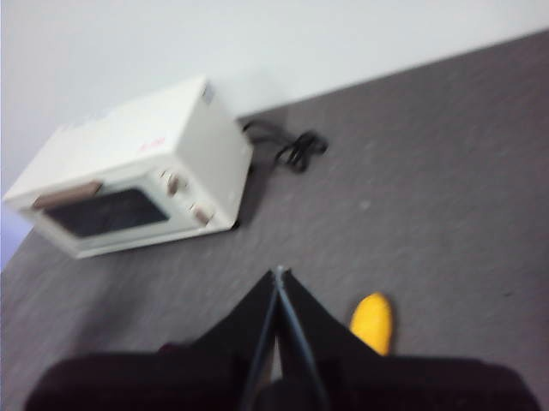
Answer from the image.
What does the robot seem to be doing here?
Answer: It seems to be reaching down toward something on the dark surface, though the exact task isn't clear.
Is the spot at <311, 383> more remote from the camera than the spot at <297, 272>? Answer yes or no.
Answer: no
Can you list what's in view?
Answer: A white toaster oven, a bundled black cord, a yellow rounded object, a dark grey surface, a pale wall and the dark gripper, with a bit of something dark red partly hidden behind it.
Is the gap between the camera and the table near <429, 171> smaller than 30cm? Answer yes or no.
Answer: no
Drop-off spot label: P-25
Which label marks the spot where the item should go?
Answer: P-25
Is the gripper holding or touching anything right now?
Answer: It's hard to tell, because the dark gripper hides whatever is right beneath its tips.
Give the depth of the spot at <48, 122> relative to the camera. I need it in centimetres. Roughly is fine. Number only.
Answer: 102
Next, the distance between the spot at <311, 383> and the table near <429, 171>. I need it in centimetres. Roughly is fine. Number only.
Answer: 55
